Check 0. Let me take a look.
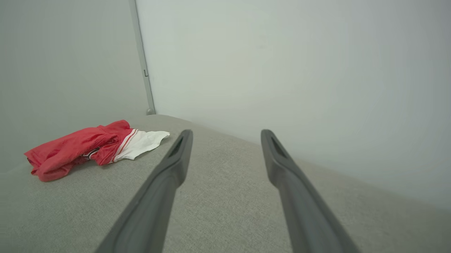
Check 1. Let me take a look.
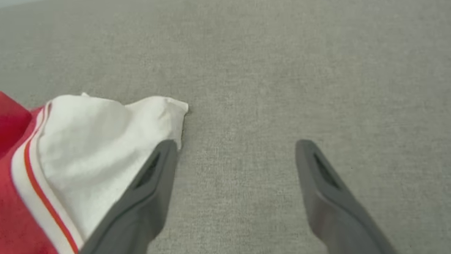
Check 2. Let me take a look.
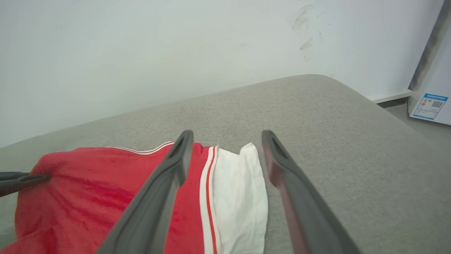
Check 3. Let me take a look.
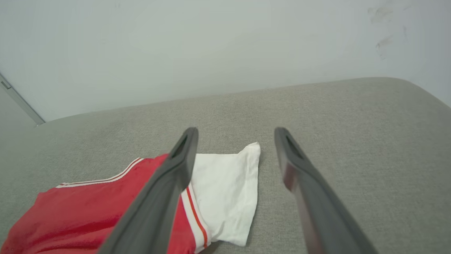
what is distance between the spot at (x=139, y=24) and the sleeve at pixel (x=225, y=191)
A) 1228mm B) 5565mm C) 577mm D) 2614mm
C) 577mm
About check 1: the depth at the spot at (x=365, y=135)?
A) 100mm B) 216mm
B) 216mm
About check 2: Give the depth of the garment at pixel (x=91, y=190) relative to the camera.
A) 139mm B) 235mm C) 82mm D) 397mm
B) 235mm
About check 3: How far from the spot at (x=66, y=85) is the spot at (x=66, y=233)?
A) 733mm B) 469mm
A) 733mm
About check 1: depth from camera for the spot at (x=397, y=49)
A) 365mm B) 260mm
B) 260mm
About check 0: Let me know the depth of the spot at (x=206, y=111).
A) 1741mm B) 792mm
B) 792mm
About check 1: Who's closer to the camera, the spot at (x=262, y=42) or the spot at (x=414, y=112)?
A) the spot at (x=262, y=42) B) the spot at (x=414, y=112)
B) the spot at (x=414, y=112)
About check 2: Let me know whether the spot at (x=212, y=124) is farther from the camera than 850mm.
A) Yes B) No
B) No
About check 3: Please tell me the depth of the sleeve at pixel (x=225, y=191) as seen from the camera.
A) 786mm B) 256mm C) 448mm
B) 256mm
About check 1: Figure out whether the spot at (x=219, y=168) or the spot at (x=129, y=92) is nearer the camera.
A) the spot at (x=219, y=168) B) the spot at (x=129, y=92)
A) the spot at (x=219, y=168)
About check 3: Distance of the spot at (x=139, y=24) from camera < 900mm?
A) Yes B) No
A) Yes
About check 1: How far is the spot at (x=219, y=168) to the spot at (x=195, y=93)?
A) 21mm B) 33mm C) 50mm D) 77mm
D) 77mm
